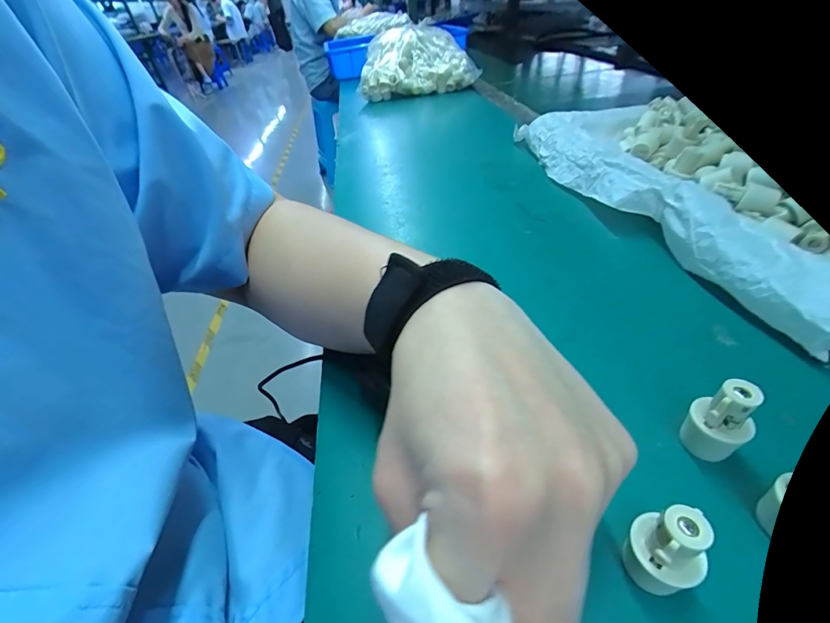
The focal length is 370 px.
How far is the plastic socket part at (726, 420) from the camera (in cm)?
16.6
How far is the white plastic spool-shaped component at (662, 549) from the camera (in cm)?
13.4
